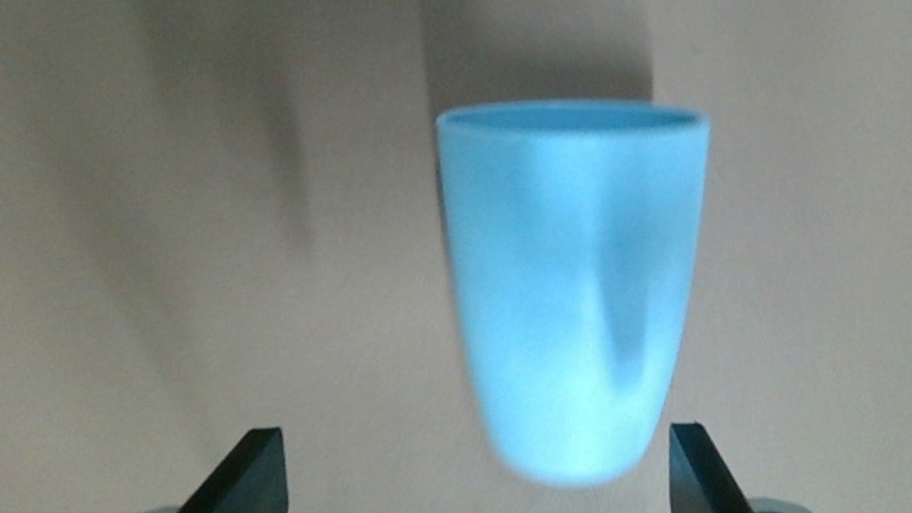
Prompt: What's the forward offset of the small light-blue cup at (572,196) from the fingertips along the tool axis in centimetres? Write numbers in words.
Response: Two centimetres

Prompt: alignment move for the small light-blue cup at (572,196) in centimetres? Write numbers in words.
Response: Right: two centimetres / up: six centimetres

